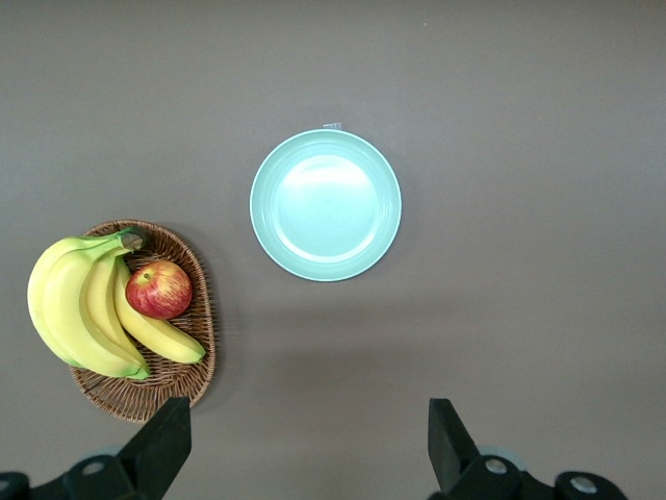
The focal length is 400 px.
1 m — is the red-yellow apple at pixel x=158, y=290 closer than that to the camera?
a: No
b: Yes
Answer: b
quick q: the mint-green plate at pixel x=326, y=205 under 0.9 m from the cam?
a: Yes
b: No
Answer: a
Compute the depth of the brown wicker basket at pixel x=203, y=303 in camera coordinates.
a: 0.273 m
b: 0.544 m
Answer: b
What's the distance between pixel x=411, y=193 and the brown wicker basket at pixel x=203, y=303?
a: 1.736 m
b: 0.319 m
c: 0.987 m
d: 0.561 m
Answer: b
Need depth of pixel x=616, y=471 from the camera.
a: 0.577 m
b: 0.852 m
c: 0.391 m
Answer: a
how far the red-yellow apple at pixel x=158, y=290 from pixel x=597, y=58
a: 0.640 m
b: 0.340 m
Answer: a
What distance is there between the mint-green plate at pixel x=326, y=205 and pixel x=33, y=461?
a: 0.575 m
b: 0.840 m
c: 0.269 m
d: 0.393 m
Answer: a
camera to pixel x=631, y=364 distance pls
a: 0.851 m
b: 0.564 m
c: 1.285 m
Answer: b
